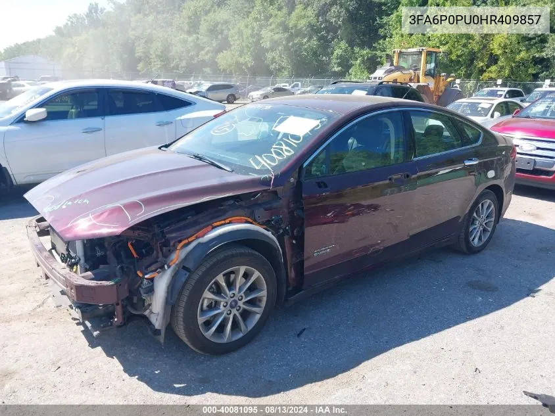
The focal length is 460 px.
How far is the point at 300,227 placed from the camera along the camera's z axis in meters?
3.36

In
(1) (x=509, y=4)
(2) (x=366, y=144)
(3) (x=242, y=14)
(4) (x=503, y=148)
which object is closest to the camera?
(2) (x=366, y=144)

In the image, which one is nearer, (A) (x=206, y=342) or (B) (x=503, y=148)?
(A) (x=206, y=342)

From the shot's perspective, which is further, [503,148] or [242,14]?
[242,14]

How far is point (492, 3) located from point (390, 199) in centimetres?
3955

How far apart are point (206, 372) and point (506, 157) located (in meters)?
4.10

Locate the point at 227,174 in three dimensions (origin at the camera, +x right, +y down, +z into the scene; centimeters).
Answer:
(-37, -25, 335)

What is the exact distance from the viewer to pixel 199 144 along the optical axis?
4.16m

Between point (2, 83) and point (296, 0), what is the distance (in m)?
35.2

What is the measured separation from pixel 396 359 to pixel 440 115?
249 centimetres

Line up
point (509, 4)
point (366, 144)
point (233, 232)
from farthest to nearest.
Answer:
1. point (509, 4)
2. point (366, 144)
3. point (233, 232)

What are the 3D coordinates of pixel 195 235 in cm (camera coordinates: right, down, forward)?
(-52, 18, 291)

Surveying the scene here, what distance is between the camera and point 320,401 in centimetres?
278

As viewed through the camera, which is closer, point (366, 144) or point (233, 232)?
point (233, 232)

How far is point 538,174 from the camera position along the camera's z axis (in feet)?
24.1

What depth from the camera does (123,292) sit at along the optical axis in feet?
9.22

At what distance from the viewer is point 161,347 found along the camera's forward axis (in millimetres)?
3258

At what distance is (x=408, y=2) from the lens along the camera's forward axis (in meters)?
41.4

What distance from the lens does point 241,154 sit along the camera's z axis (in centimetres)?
372

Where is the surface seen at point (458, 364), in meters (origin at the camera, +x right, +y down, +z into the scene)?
(1.27, 1.10, 3.19)

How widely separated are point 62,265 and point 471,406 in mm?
2765

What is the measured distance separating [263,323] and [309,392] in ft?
2.11

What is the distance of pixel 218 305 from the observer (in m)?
3.08
